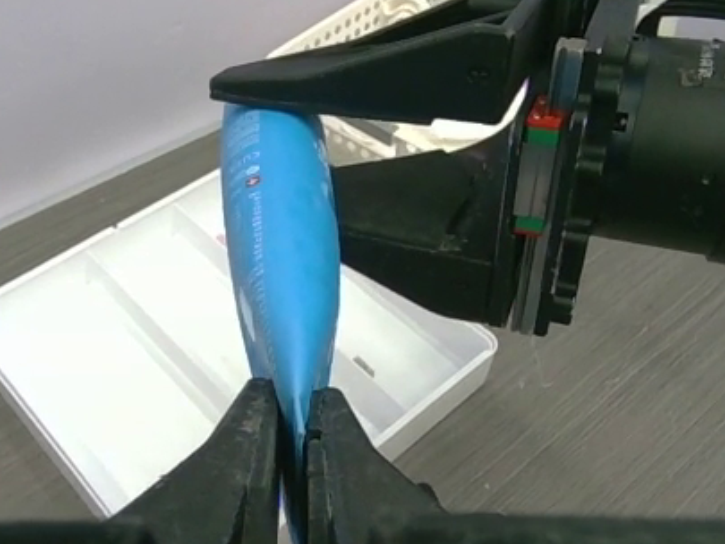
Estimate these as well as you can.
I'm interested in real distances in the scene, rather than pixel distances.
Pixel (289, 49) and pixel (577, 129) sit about 53.4 centimeters from each other.
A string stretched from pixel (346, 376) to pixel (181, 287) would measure 15.0 centimeters.
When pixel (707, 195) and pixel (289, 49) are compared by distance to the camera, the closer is pixel (707, 195).
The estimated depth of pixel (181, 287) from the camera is 59.3 centimeters.
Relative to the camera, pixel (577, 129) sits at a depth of 18.8 centimeters.
